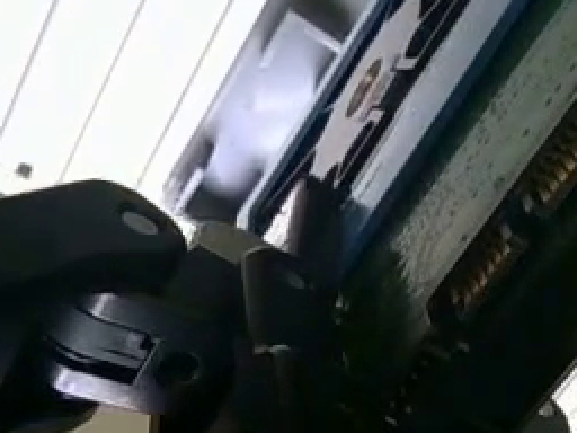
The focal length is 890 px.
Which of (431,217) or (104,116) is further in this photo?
(104,116)

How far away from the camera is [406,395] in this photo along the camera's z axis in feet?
0.332

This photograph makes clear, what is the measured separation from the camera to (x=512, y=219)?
0.098 metres

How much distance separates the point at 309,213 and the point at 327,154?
0.025 metres

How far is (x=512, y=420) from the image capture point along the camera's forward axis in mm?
102

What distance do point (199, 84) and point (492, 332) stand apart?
0.418m

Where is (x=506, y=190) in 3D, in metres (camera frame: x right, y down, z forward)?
(0.025, -0.003, 0.100)

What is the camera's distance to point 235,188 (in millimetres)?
514

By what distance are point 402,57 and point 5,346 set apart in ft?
0.284

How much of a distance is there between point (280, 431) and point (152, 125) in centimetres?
44.1

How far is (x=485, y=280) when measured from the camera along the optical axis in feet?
0.327

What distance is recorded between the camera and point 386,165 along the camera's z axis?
0.433ft

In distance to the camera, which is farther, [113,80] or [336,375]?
[113,80]

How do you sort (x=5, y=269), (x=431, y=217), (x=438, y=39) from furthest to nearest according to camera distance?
1. (x=438, y=39)
2. (x=431, y=217)
3. (x=5, y=269)

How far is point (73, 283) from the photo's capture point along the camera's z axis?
9.5cm

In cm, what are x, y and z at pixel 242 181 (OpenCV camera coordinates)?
(-2.5, -1.9, 51.2)

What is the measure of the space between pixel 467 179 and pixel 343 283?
26 millimetres

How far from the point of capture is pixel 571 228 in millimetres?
94

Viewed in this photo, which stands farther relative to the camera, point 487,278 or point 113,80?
point 113,80

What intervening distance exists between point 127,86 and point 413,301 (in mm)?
417

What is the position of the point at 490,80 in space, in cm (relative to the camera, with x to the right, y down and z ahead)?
(2.6, -1.8, 11.7)

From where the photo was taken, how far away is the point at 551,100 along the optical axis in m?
0.100

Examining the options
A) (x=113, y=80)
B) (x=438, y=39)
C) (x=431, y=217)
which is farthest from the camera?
(x=113, y=80)
